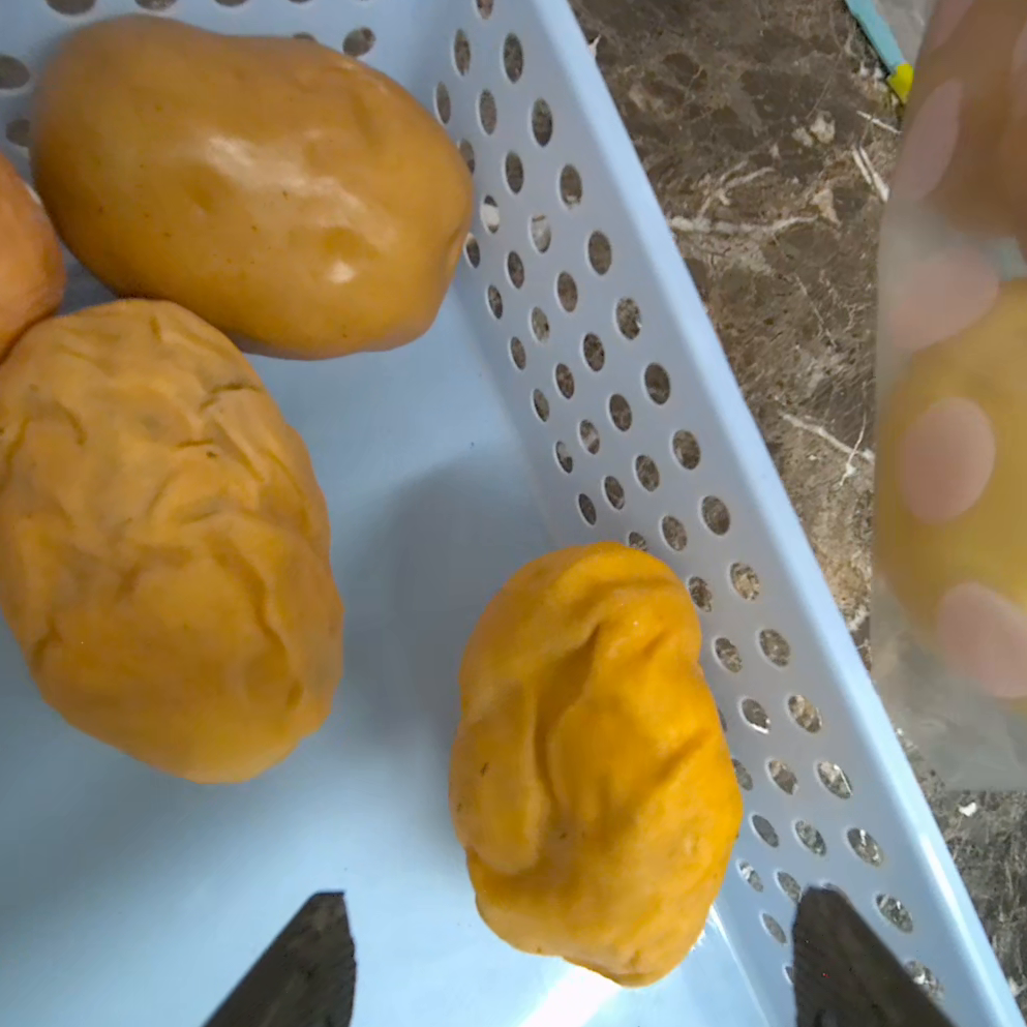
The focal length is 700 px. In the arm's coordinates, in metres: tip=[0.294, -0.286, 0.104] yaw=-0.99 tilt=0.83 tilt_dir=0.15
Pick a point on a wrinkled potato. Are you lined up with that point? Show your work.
Wrinkled potato: at (592, 765)
Where the gripper would land if lowered vertically: (457, 861)
Error right in the picture ≈ 0.018 m
Error up in the picture ≈ 0.019 m
Picture right, in the arm's axes = (cos(yaw), sin(yaw)) = (cos(-0.99), sin(-0.99)) = (0.549, -0.836)
Picture up, in the arm's axes = (-sin(yaw), cos(yaw)) = (0.836, 0.549)
Move = error right × picture right + error up × picture up = 0.018 × (0.549, -0.836) + 0.019 × (0.836, 0.549) = (0.026, -0.005) m
Goal = tip + move = (0.294, -0.286) + (0.026, -0.005) = (0.320, -0.291) m
Length of the move = √(0.026² + (-0.005)²) = 0.026 m
Lined up (within 0.02 m)? 0.026 ≥ 0.02, so no
